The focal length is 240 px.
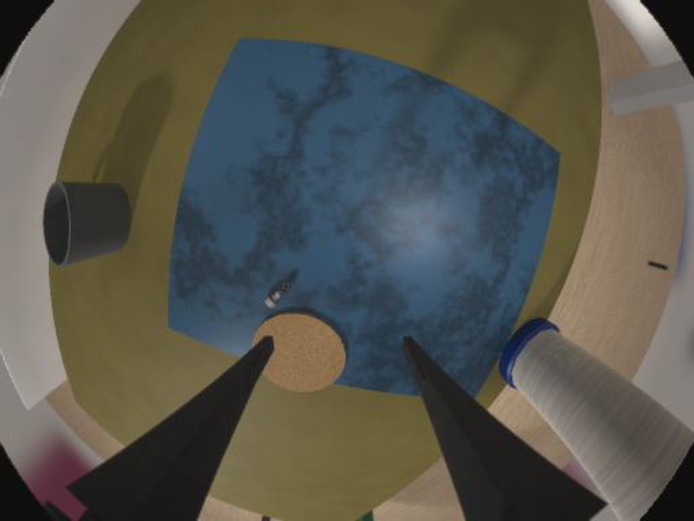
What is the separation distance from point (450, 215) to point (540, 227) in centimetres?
11.3

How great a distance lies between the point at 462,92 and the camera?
169 mm

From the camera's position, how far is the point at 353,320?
0.679 feet

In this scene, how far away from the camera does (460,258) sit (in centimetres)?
19.9

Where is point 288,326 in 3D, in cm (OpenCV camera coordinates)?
(-5.1, 5.7, 20.2)

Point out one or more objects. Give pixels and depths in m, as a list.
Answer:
- coaster (302,352): 0.207 m
- bolt (277,295): 0.191 m
- mug (91,221): 0.127 m

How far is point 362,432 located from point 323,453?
70 millimetres

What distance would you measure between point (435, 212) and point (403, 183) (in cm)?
3.6

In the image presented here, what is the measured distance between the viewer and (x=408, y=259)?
19.8cm

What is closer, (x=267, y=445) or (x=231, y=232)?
(x=231, y=232)

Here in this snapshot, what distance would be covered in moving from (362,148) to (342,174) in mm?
27

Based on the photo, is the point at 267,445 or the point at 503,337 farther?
the point at 267,445

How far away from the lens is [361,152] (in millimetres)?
180

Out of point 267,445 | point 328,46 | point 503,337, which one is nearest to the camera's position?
point 328,46

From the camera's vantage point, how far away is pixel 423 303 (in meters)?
0.206

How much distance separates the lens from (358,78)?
0.166 meters

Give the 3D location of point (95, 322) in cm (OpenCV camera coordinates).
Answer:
(-35.7, 8.8, 20.4)

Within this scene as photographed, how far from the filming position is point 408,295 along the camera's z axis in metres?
0.204
